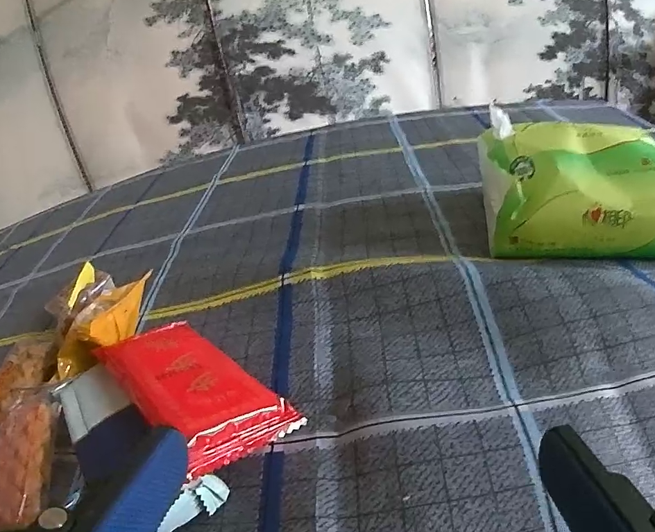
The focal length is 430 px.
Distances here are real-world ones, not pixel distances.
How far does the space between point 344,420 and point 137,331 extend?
0.511ft

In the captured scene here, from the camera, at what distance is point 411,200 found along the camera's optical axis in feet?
1.06

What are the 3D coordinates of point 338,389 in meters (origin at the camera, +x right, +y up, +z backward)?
(0.005, -0.055, -0.185)

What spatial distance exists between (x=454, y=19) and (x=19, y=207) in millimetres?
1316

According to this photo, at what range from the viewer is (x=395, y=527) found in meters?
0.13

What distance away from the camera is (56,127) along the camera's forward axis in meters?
0.96

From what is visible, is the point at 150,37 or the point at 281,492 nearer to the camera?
the point at 281,492

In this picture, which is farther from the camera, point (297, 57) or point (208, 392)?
point (297, 57)

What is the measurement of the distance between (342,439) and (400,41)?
98.9 centimetres

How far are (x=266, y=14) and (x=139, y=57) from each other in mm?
318

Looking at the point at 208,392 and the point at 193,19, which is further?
the point at 193,19

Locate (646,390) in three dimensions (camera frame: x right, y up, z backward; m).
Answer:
(0.139, -0.052, -0.143)

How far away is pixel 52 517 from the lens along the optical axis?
60 millimetres

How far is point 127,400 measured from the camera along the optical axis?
18.1cm

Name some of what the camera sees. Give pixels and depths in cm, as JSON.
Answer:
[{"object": "red packet", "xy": [193, 387], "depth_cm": 17.5}, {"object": "plaid tablecloth", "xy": [405, 342], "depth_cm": 19.9}, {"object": "green tissue pack", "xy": [585, 196], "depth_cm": 20.5}]

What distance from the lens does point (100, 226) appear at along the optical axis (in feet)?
1.44

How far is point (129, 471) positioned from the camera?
3.10 inches

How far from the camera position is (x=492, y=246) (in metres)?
0.24
